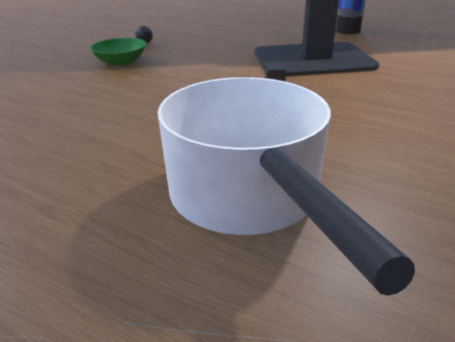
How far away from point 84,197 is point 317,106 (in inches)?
10.58

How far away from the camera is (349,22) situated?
3.203 ft

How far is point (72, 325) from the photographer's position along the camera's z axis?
307 millimetres

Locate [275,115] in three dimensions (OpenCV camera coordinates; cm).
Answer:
(5.7, -6.6, 48.9)

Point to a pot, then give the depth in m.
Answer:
(242, 179), 0.354 m

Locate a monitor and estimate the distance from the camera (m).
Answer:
(318, 46), 0.785 m

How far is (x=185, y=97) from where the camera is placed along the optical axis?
1.499 ft

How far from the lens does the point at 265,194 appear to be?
0.365 m

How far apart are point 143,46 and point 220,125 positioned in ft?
1.292

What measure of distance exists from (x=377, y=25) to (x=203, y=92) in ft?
2.561

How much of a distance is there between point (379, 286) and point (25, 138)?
517 mm

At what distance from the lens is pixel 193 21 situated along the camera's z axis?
113.3cm

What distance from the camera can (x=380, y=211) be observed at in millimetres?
416

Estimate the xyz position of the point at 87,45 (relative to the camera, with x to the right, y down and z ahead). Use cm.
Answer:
(-32.5, -29.0, 94.5)

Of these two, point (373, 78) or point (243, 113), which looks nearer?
point (243, 113)

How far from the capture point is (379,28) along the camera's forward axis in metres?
1.039

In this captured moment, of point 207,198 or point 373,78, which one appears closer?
point 207,198

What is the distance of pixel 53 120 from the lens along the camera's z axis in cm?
60.8

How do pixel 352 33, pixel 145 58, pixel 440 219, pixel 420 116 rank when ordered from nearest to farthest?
pixel 440 219
pixel 420 116
pixel 145 58
pixel 352 33
